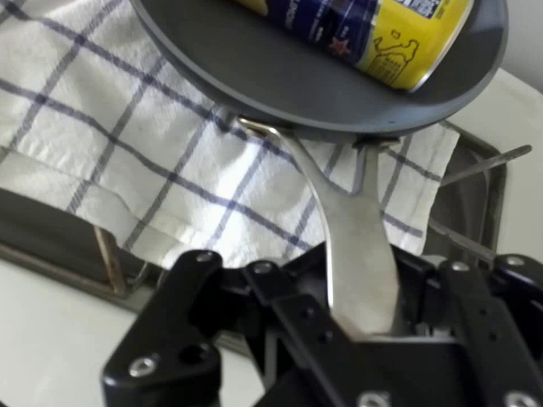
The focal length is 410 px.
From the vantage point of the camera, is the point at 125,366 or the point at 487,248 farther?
the point at 487,248

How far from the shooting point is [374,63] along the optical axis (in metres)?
0.21

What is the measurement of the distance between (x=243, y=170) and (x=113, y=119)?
7.3 cm

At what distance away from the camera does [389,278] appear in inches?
5.14

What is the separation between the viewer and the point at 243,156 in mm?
231

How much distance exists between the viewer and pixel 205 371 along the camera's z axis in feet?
0.27

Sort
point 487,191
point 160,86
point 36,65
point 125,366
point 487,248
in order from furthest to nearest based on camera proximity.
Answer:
point 487,191, point 487,248, point 160,86, point 36,65, point 125,366

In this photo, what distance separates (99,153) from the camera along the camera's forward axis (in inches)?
7.86

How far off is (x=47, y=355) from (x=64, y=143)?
103 mm

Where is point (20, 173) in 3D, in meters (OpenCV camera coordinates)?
(-0.113, -0.014, 0.186)

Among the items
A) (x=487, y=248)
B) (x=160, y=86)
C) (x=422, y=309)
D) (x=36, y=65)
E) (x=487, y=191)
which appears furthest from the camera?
(x=487, y=191)

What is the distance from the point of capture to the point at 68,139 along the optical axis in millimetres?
196

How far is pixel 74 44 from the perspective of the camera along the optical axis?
21.2cm

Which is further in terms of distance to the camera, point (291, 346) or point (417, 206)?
point (417, 206)

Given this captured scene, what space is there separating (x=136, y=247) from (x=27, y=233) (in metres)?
0.06

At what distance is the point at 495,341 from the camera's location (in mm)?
83

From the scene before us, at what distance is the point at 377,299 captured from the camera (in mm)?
126

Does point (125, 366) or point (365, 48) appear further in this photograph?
point (365, 48)

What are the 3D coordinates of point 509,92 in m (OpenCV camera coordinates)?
(0.207, -0.096, 0.362)

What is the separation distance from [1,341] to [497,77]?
0.41m

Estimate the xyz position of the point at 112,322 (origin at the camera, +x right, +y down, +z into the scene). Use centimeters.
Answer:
(-8.3, 6.2, 21.5)

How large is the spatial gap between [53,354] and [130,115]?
0.13 meters

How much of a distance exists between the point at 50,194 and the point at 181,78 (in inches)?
3.71
